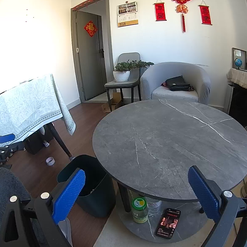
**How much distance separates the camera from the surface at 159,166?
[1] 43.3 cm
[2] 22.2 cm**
2

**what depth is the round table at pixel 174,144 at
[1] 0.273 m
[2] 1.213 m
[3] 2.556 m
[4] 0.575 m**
1

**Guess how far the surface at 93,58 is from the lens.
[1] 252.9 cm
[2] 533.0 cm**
1

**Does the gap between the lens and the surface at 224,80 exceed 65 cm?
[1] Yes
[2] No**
1

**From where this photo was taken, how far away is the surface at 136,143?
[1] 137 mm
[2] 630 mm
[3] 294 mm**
3

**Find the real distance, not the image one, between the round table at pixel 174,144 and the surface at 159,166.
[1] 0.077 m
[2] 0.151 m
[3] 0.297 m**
1

